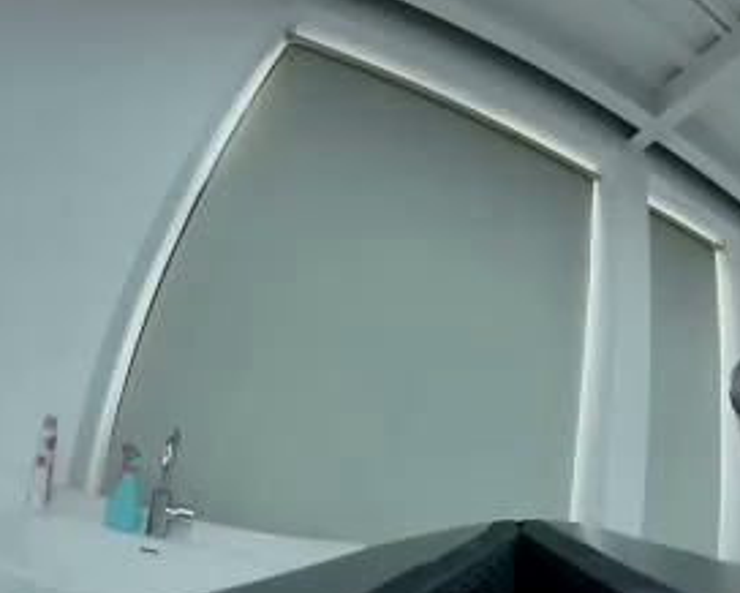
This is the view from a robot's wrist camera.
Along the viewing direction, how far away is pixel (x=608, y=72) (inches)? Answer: about 60.4 in
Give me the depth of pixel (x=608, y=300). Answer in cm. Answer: about 147.4 cm
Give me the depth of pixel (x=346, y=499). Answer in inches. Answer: about 46.4 in
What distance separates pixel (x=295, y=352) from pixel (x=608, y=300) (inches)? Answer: about 47.6 in
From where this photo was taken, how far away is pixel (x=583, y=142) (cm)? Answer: about 166.8 cm
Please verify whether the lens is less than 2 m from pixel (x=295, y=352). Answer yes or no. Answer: yes
